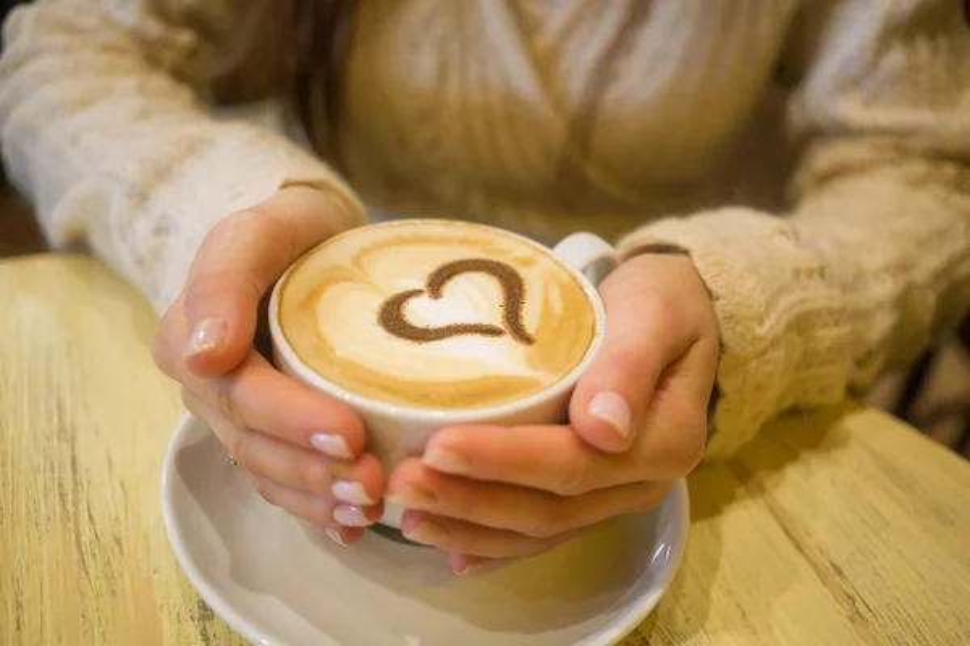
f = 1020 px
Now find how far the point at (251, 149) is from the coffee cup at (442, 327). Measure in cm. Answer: About 16.1 cm
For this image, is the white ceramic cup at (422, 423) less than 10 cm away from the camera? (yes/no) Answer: No
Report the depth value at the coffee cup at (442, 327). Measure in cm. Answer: About 31.8 cm
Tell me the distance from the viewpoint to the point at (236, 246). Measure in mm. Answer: About 324 mm
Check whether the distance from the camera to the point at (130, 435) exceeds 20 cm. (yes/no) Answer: Yes
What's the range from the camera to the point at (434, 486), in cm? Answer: About 27.8 cm
